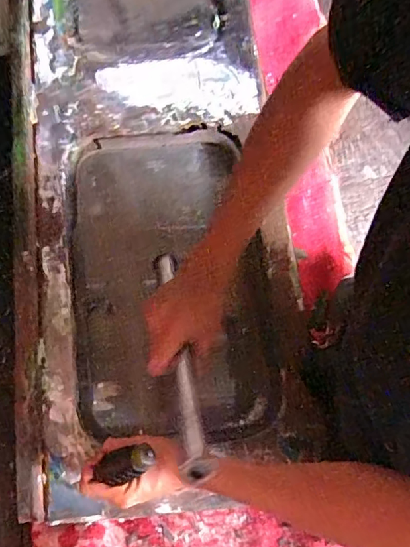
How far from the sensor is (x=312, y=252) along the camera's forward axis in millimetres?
768

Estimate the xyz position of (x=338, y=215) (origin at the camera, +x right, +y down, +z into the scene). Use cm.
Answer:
(20.3, -8.5, 79.6)

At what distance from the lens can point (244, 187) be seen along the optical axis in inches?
20.27

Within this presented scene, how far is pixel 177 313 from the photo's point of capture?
1.622 ft

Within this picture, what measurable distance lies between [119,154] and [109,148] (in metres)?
0.017

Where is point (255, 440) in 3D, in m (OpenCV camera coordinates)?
(0.061, 0.208, 0.591)

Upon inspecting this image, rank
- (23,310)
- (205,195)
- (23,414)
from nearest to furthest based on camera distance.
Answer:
(23,414), (23,310), (205,195)

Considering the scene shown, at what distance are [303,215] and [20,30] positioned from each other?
532 mm

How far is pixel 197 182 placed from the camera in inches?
29.32

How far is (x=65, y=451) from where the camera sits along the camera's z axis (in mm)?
559

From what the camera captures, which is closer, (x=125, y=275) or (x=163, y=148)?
(x=125, y=275)

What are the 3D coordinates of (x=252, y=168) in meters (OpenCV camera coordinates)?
(0.045, -0.103, 0.516)

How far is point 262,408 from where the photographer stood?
2.017 ft

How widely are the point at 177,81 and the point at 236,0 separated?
0.610 ft

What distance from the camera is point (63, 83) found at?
77.2cm

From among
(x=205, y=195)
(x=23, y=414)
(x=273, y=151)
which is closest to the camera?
(x=273, y=151)

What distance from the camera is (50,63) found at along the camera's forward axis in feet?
2.579

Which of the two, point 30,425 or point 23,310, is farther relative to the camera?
point 23,310

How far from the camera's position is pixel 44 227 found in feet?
2.197

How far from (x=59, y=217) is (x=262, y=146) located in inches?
12.43

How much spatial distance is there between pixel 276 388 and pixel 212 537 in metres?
0.210

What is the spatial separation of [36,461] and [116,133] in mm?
480

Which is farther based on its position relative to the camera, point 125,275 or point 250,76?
point 250,76
